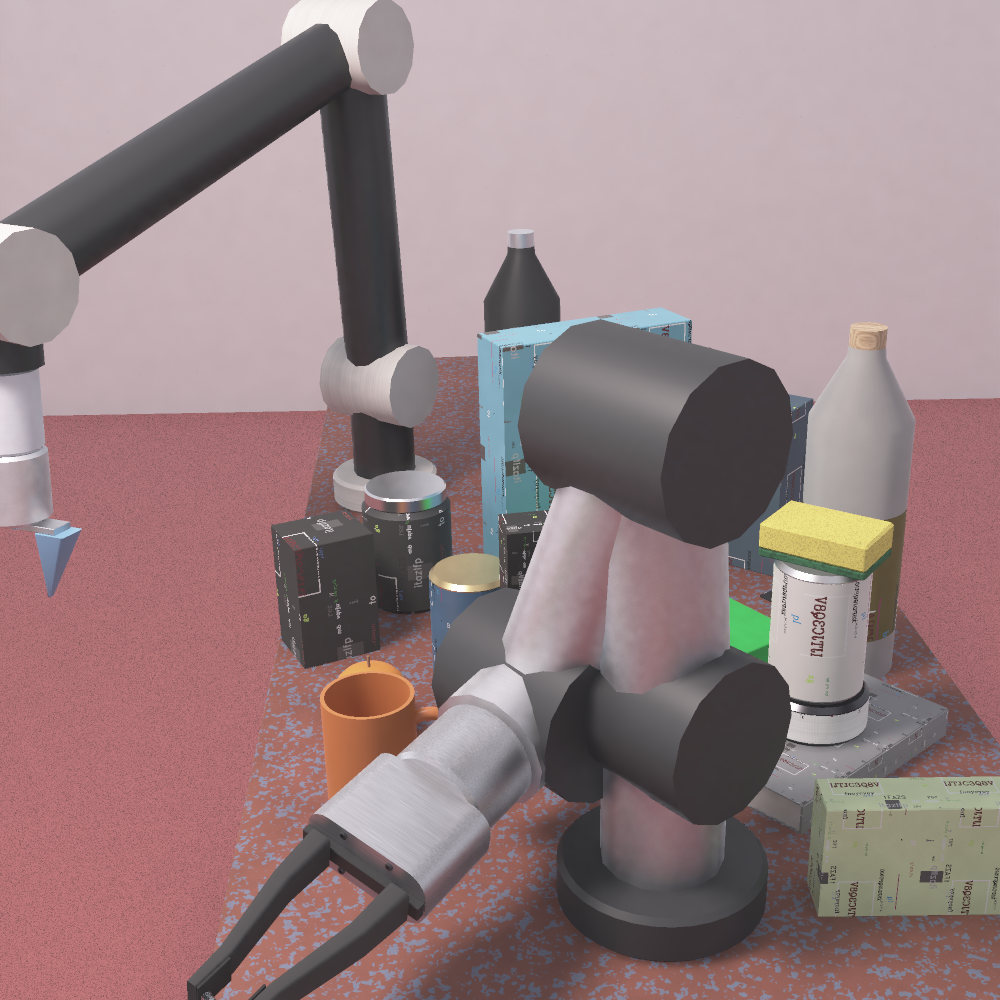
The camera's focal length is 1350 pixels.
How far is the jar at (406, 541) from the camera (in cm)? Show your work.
True size ≈ 14.1 cm
Edge pixels: (404, 471), (410, 613)
Size in pixels = √((410 - 404)² + (613 - 471)²) = 142 px
Depth = focal length · true size / size in pixels = 1350 · 14.1 / 142 = 134.0 cm
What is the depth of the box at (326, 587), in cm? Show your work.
True size ≈ 13.6 cm
Edge pixels: (320, 515), (334, 661)
Size in pixels = √((334 - 320)² + (661 - 515)²) = 147 px
Depth = focal length · true size / size in pixels = 1350 · 13.6 / 147 = 124.9 cm
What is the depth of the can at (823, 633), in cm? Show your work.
True size ≈ 7.2 cm
Edge pixels: (770, 629), (866, 638)
Size in pixels = √((866 - 770)² + (638 - 629)²) = 96 px
Depth = focal length · true size / size in pixels = 1350 · 7.2 / 96 = 101.2 cm
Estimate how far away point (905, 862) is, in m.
0.89
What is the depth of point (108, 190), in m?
1.15
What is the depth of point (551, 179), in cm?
379.4
